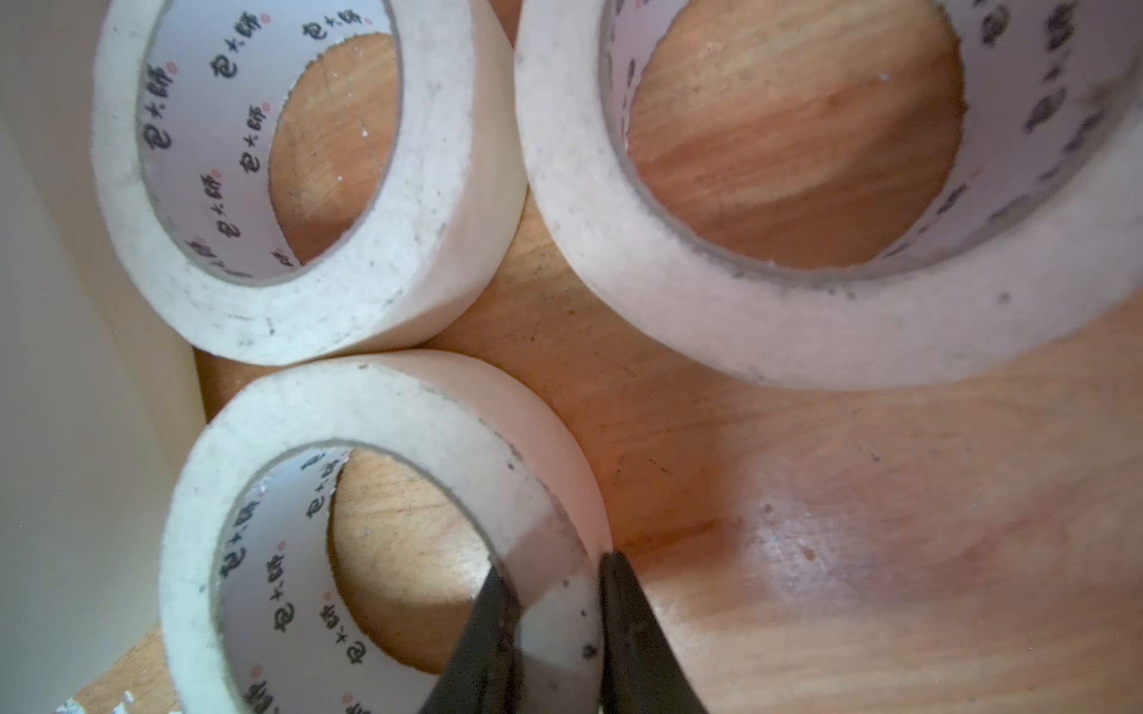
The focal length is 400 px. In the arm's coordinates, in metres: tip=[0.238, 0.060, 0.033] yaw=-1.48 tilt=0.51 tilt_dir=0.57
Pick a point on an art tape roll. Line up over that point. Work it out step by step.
Art tape roll: at (1018, 256)
Going straight down, the gripper lands at: (561, 576)
Error right in the image ≈ 0.075 m
Error up in the image ≈ 0.064 m
Image right, in the arm's axes = (cos(yaw), sin(yaw)) = (cos(-1.48), sin(-1.48)) = (0.091, -0.996)
Image up, in the arm's axes = (-sin(yaw), cos(yaw)) = (0.996, 0.091)
Move = error right × image right + error up × image up = 0.075 × (0.091, -0.996) + 0.064 × (0.996, 0.091) = (0.071, -0.069) m
Target = tip + move = (0.238, 0.060) + (0.071, -0.069) = (0.309, -0.009) m
Distance to move = √(0.071² + (-0.069)²) = 0.099 m
Lined up to begin with (within 0.02 m)? 0.099 ≥ 0.02, so no
